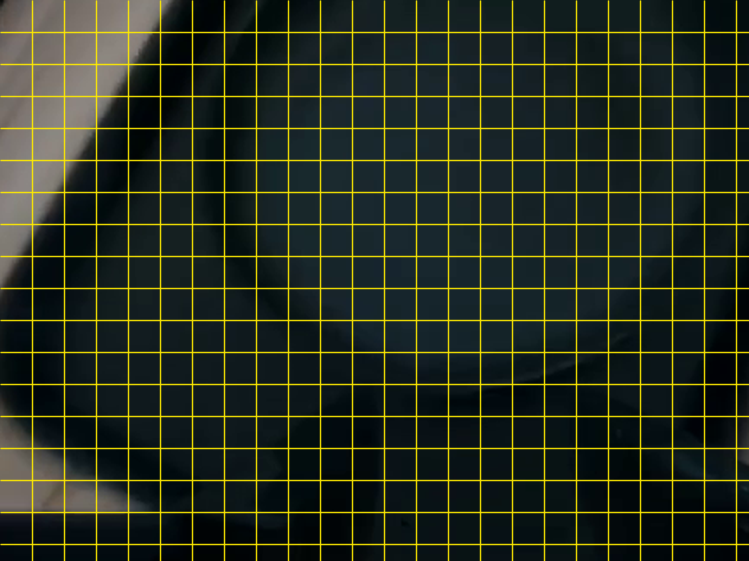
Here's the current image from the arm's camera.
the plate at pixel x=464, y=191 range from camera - 28.6 cm
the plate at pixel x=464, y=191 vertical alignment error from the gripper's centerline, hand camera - Up by 1.8 cm
